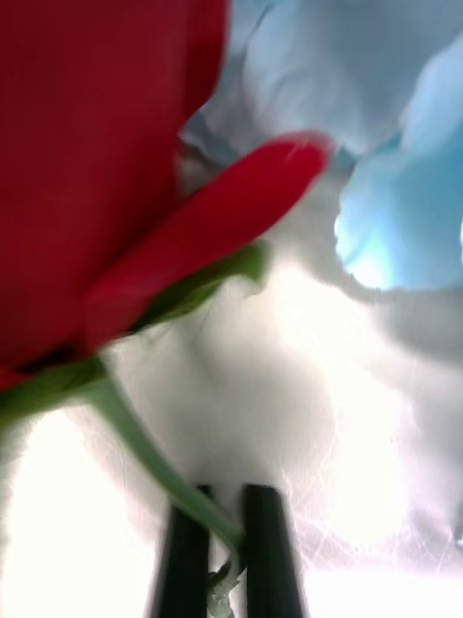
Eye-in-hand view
What is the distance between the camera and pixel column 284, row 298? Roughly is fine. Answer: 3 in
How far off is pixel column 431, row 25 from whoever took this picture? Roughly is fine. Answer: 3 in
Figure out whether pixel column 196, row 427 or pixel column 283, row 14 is nearer the camera. Answer: pixel column 283, row 14
Does pixel column 372, row 7 appear closer to the camera than pixel column 35, row 558 in this picture? Answer: yes
Q: distance between pixel column 283, row 14 and pixel column 431, row 25? Roughly is fine. Answer: 1 in
Less than 1.8 in from the camera: is that where pixel column 301, row 126 is? Answer: no
